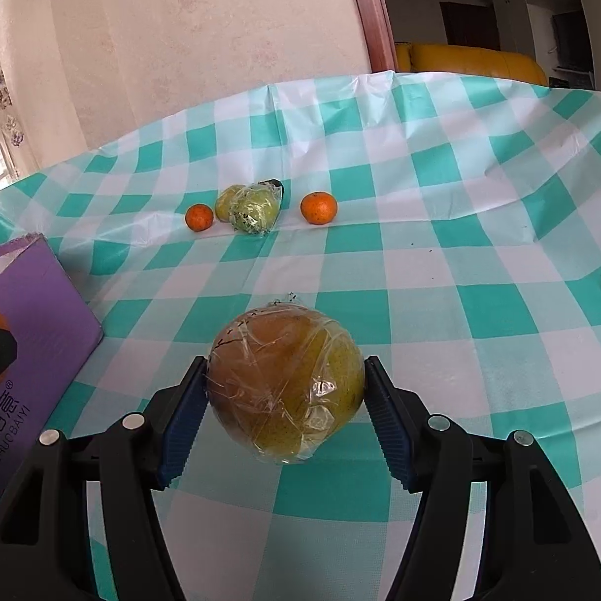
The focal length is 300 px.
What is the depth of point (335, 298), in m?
0.239
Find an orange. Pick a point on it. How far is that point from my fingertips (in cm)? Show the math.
Where the fingertips would meet: at (289, 371), depth ≈ 12.9 cm
Orange: at (318, 206), depth ≈ 32.6 cm
Forward = object depth - fingertip depth = 32.6 - 12.9 = 19.7 cm
Right of the fingertips ≈ 3.4 cm
Down from the fingertips ≈ -12.6 cm
Straight-line distance = √(forward² + right² + down²) = √(19.7² + 3.4² + (-12.6)²) = 23.6 cm
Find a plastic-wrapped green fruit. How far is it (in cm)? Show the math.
Position in the image: (255, 206)
Opposite edges: (232, 199), (278, 214)
Span in pixels = √((278 - 232)² + (214 - 199)²) = 48 px
Real span ≈ 5.6 cm
Depth = focal length × real span / span in pixels = 300 × 5.6 / 48 = 35.0 cm
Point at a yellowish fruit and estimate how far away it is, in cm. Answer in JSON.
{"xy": [285, 370], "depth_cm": 9.3}
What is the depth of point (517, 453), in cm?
5.2
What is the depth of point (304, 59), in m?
0.629
